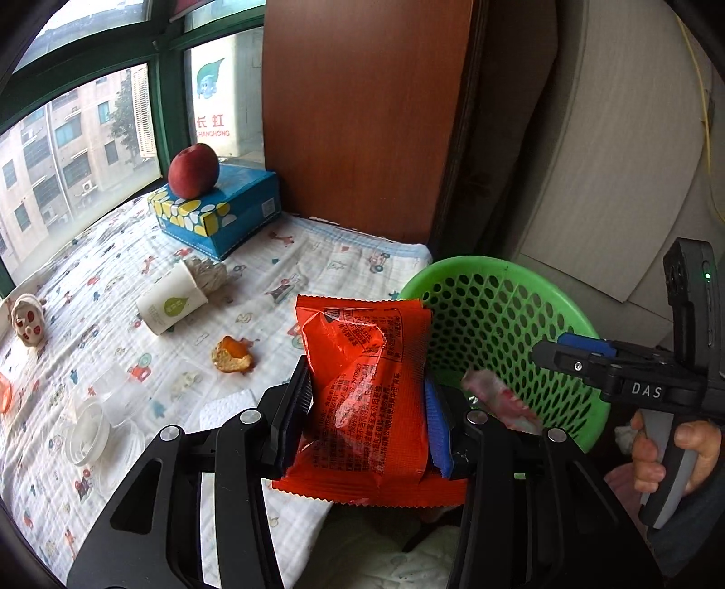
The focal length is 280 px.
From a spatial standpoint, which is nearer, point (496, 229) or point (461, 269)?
point (461, 269)

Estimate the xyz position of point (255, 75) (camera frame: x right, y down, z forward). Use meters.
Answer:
(-0.384, -0.765, 0.705)

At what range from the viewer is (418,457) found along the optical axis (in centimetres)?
8.7

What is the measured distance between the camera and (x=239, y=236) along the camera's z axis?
0.402 meters

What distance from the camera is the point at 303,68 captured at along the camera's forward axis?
0.965ft

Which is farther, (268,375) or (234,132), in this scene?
(234,132)

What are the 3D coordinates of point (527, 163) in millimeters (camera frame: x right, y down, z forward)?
(424, -339, 584)

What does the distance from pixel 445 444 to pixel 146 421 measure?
30.3 cm

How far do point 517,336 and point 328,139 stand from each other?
1.329 feet

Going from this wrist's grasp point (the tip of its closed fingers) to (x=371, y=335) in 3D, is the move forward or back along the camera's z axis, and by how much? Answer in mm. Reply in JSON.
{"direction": "back", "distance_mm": 24}

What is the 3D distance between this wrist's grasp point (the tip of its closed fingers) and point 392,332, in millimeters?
32

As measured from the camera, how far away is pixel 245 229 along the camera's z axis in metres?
0.408

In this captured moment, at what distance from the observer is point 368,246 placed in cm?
41.9

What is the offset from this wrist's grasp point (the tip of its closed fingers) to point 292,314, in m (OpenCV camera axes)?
(-0.086, -0.010, 0.191)

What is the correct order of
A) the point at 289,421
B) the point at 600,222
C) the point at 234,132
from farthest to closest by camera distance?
the point at 234,132 > the point at 600,222 > the point at 289,421

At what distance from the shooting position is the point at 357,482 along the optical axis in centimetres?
8.1

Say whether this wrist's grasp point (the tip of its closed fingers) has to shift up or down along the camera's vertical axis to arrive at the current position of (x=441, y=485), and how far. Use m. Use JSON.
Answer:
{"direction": "down", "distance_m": 0.038}

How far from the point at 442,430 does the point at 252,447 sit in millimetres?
57

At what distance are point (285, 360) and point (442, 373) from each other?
11.79 inches

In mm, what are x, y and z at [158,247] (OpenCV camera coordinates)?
(-383, -85, 410)

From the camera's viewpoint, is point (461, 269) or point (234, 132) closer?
point (461, 269)

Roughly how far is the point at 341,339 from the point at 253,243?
0.360 metres

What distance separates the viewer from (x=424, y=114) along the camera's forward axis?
294mm

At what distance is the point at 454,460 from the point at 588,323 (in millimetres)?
330

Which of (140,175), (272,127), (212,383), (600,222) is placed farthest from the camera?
(140,175)

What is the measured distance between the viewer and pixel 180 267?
0.282 meters

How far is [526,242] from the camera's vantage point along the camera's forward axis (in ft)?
1.859
